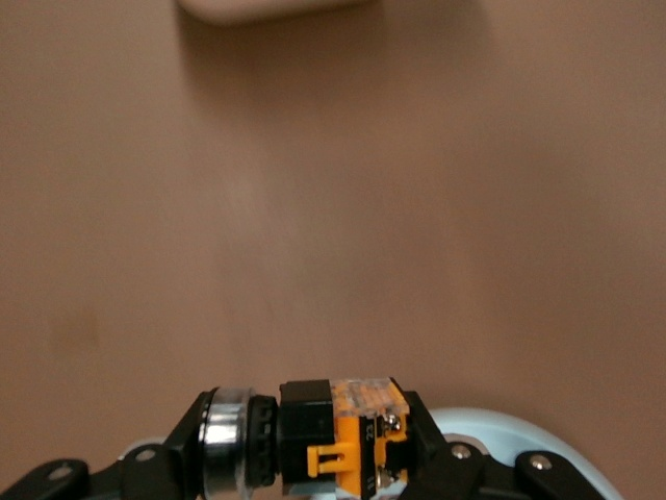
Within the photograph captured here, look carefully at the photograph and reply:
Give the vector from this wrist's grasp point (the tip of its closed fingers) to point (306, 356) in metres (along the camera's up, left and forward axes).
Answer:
(0.001, 0.008, 0.077)

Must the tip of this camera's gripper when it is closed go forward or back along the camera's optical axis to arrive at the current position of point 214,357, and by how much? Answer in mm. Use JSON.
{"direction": "forward", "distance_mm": 79}

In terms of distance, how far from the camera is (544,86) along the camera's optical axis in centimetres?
30.6

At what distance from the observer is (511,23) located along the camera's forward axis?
1.080ft

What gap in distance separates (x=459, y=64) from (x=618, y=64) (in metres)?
0.123

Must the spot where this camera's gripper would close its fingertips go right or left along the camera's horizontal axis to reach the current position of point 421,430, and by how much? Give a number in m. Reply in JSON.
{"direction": "right", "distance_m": 0.036}

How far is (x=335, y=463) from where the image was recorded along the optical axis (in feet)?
0.376

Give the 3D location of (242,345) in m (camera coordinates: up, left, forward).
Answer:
(-0.055, 0.057, 0.245)

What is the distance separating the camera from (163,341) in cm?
24.8

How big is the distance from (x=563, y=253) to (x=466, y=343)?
0.089 metres

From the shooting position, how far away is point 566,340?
24.0 centimetres

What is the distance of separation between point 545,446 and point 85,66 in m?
0.423

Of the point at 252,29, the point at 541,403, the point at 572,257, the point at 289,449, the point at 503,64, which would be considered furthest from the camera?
the point at 252,29

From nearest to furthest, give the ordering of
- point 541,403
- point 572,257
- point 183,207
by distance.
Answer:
point 541,403
point 572,257
point 183,207

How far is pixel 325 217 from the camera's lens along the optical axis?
0.273 metres

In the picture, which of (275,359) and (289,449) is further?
(275,359)

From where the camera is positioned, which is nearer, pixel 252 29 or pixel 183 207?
pixel 183 207

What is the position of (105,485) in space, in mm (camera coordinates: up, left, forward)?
(-61, 61, 105)

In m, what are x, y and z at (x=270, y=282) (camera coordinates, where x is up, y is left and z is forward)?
(-0.018, 0.042, 0.258)

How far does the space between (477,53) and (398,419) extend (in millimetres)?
304

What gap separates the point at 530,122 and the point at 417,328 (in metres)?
0.177

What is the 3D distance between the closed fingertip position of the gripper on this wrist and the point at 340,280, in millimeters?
105

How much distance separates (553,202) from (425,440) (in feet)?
0.711

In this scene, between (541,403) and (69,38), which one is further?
(69,38)

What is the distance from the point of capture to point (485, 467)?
0.109 meters

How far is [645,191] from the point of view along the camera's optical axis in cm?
27.3

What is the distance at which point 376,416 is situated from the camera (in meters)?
0.119
